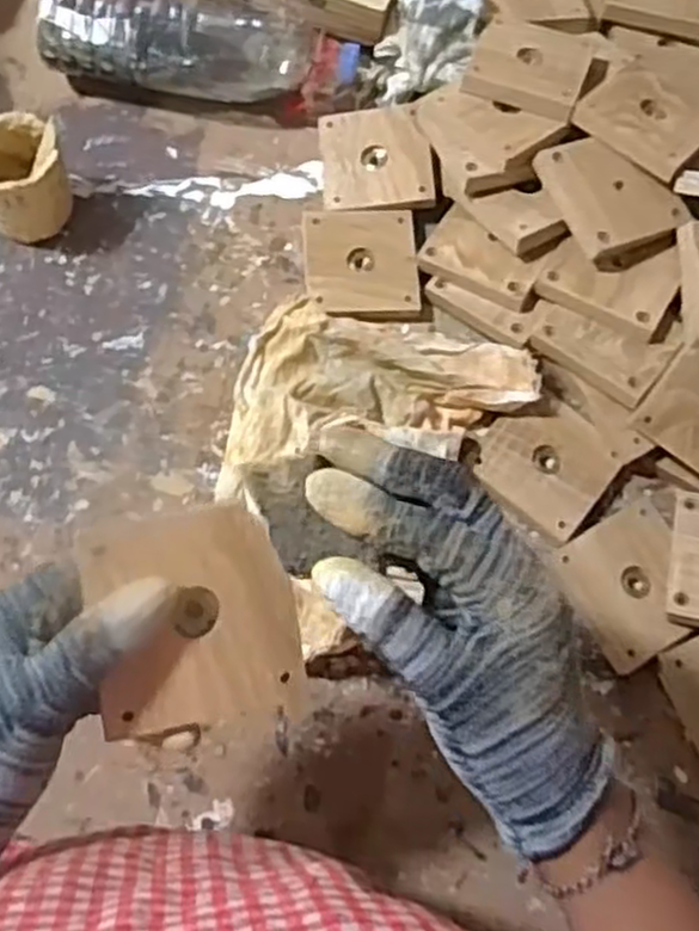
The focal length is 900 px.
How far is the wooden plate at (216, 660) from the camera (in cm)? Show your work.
Edges: (172, 511), (209, 728)
Real size ≈ 8.8 cm
Size in pixels = √((209 − 172)² + (728 − 511)²) = 220 px
Distance from the camera = focal length × real size / size in pixels = 900 × 8.8 / 220 = 36.0 cm
